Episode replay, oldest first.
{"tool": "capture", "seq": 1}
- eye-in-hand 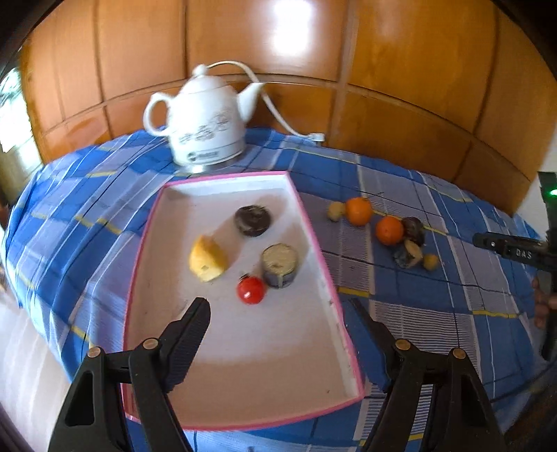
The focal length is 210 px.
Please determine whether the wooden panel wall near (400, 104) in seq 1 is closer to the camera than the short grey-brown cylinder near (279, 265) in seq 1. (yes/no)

no

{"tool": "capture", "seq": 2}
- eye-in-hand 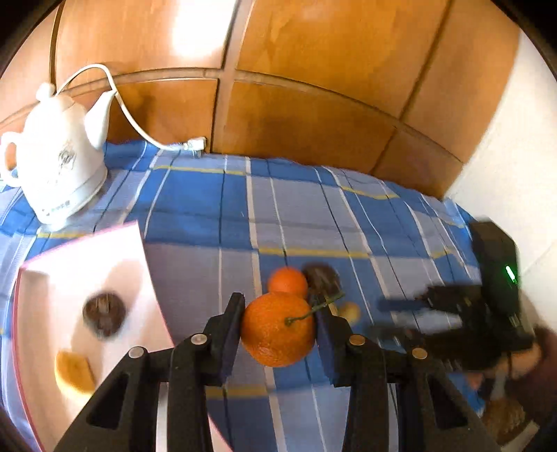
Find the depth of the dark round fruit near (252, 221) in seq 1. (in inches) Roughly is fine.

roughly 10 inches

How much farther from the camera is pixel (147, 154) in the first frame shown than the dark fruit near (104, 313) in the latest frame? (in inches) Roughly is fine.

10 inches

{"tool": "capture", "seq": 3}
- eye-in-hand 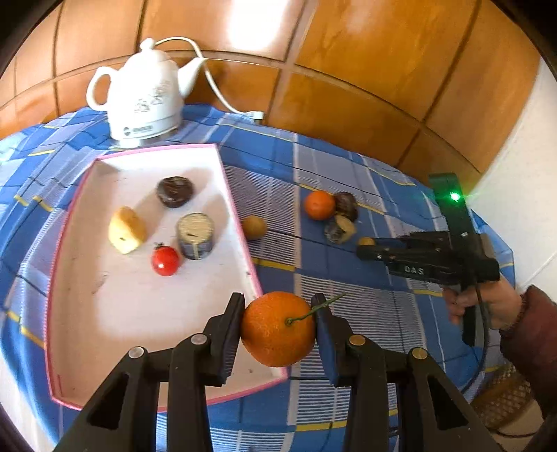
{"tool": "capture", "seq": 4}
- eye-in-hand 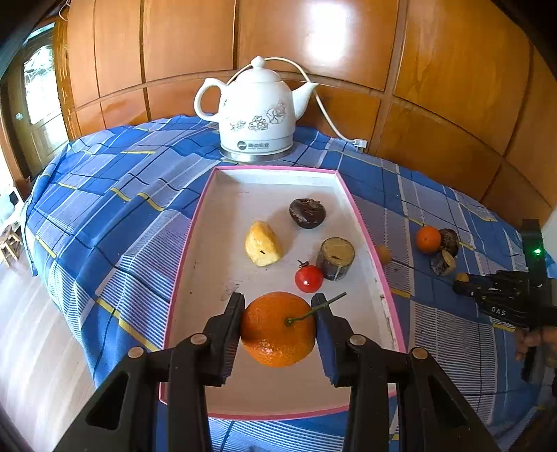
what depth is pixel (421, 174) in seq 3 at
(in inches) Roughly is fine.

roughly 21 inches

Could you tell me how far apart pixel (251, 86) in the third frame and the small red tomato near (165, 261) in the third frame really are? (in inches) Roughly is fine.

roughly 17 inches

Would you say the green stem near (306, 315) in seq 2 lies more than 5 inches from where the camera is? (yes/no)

no

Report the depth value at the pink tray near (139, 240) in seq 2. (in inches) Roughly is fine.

roughly 7 inches

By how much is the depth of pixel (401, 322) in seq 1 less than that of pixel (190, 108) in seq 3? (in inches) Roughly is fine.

9 inches

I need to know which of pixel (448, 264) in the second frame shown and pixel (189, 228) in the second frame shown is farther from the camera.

pixel (448, 264) in the second frame shown

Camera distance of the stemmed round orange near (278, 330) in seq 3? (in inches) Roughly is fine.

roughly 4 inches

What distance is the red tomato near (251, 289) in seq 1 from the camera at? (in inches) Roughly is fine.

roughly 7 inches

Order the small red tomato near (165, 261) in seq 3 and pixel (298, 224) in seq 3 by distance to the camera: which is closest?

the small red tomato near (165, 261) in seq 3

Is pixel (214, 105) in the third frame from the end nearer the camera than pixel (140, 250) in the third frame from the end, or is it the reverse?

pixel (140, 250) in the third frame from the end

